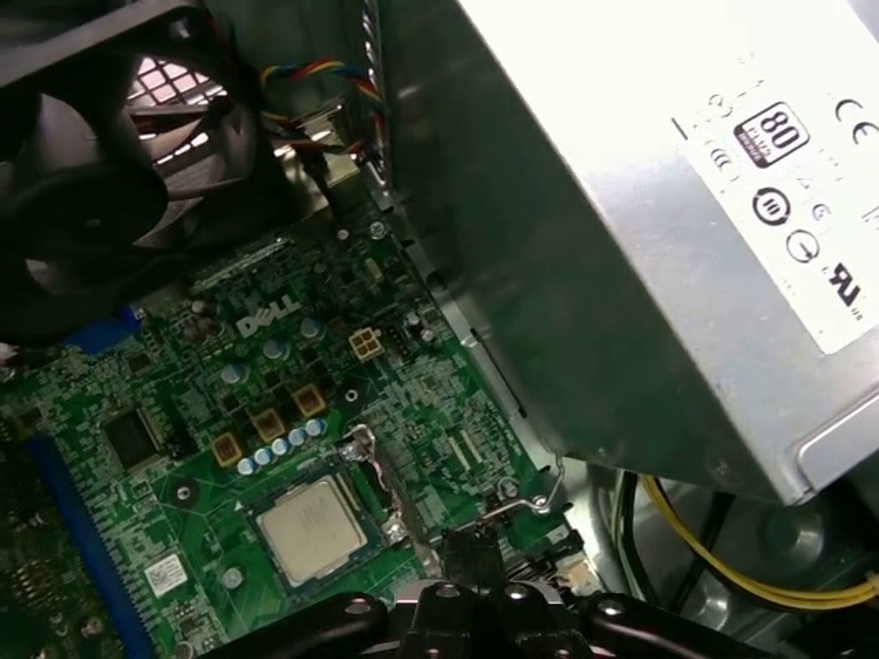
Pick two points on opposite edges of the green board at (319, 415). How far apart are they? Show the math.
Physical span ≈ 15.9 cm
Edge pixels: (110, 549), (451, 331)
Span in pixels = √((451 - 110)² + (549 - 331)²) = 405 px
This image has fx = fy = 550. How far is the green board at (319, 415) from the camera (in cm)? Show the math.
Distance from the camera = focal length · physical span / span in pixels = 550 · 15.9 / 405 = 21.6 cm
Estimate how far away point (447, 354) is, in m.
0.228
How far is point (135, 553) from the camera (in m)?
0.208
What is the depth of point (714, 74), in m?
0.094
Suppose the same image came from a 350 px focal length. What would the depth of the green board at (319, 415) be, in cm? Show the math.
Distance from the camera = focal length · physical span / span in pixels = 350 · 15.9 / 405 = 13.7 cm
